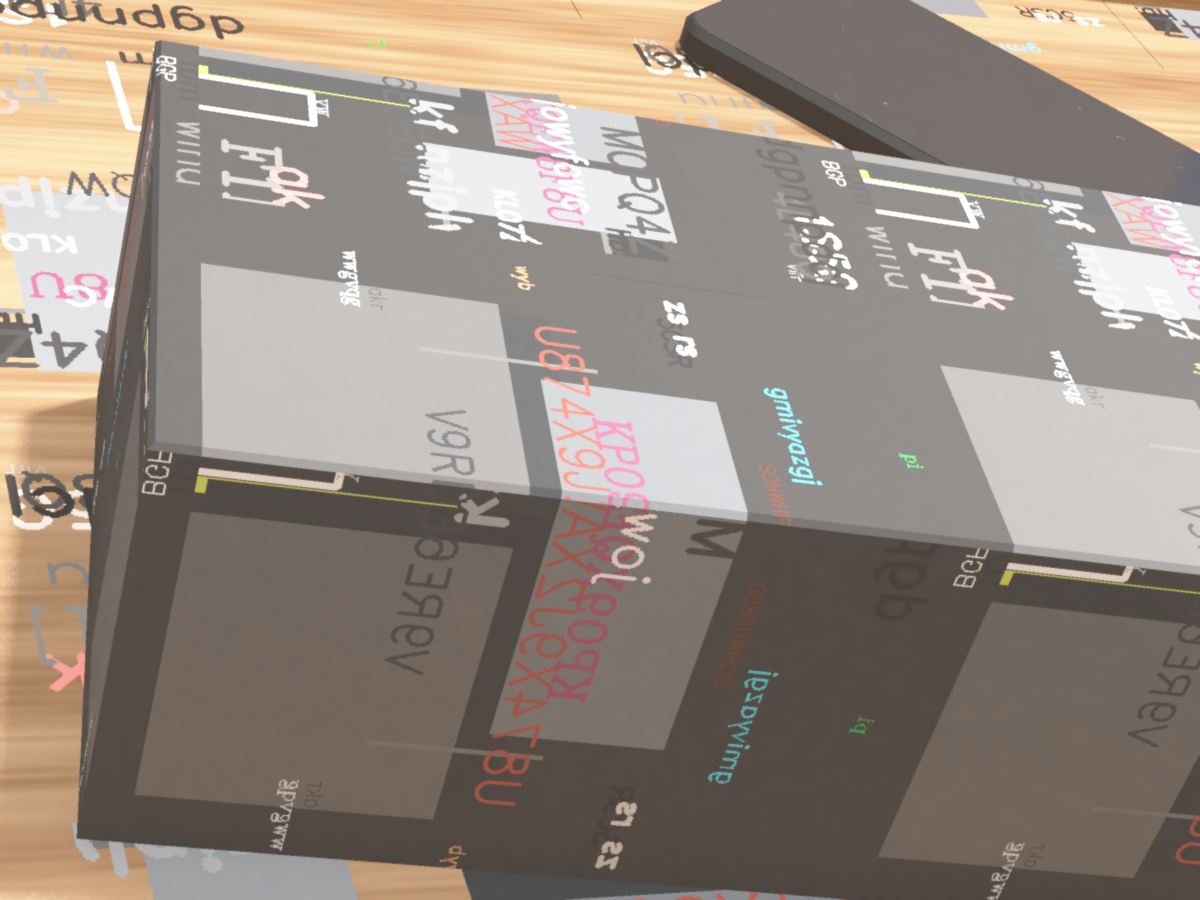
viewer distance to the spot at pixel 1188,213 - 413 mm
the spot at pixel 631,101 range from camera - 544 mm
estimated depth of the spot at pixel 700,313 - 348 mm
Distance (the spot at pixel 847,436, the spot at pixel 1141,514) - 41 mm
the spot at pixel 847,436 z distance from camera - 332 mm
